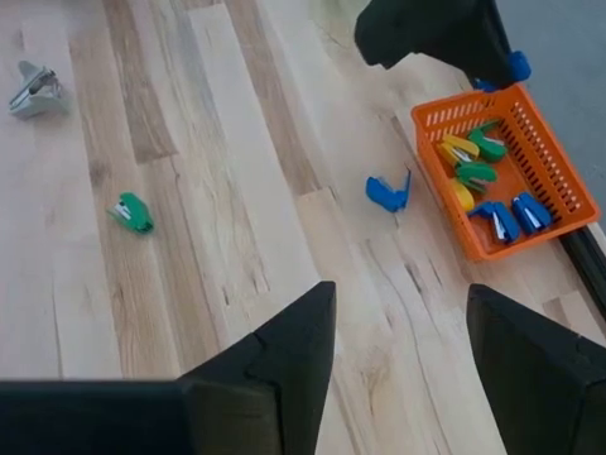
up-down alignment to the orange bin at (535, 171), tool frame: 3 cm down
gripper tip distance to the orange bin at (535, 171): 33 cm
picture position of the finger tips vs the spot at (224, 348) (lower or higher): higher
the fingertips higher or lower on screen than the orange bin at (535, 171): lower
